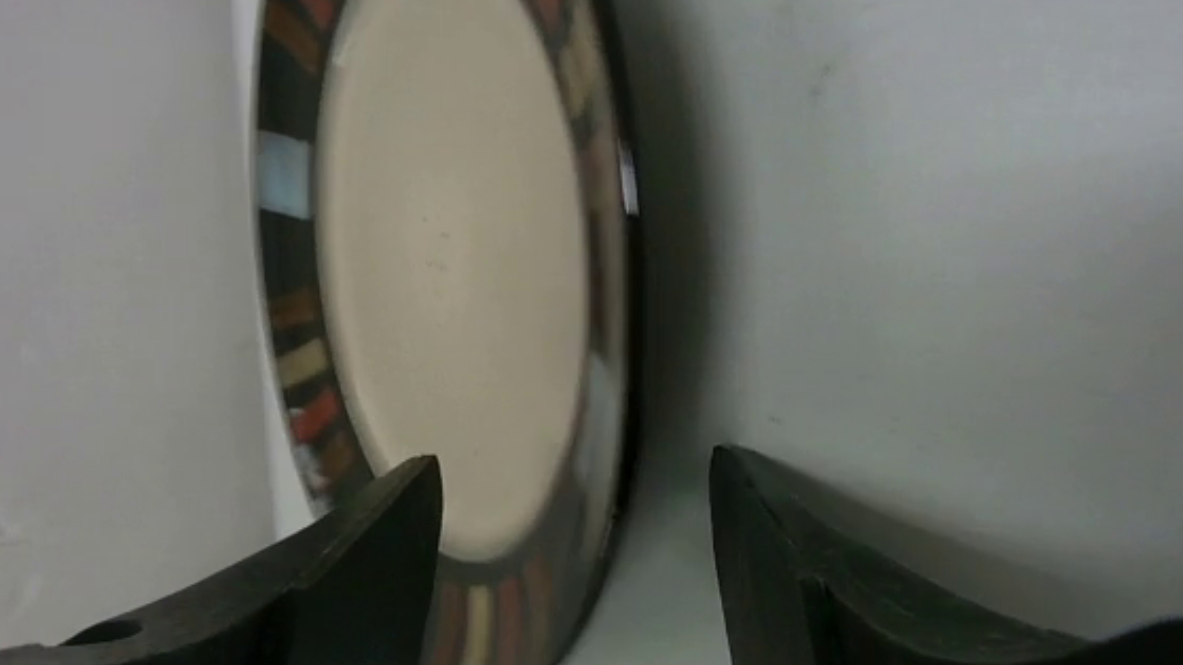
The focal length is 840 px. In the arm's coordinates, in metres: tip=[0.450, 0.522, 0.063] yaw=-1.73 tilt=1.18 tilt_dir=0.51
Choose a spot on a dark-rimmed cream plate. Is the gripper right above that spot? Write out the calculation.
Dark-rimmed cream plate: pixel (445, 253)
Spot straight below the gripper: (585, 471)
Offset right in the picture ~ -0.069 m
Offset up in the picture ~ 0.044 m
Picture right, in the arm's axes = (cos(yaw), sin(yaw)) = (cos(-1.73), sin(-1.73)) = (-0.159, -0.987)
Picture up, in the arm's axes = (-sin(yaw), cos(yaw)) = (0.987, -0.159)
Move = offset right * picture right + offset up * picture up = -0.069 * (-0.159, -0.987) + 0.044 * (0.987, -0.159) = (0.054, 0.061) m
Target = tip + move = (0.450, 0.522) + (0.054, 0.061) = (0.504, 0.583) m
Length of the move = sqrt(0.054**2 + 0.061**2) = 0.081 m
Lined up (within 0.02 m)? 0.081 >= 0.02, so no
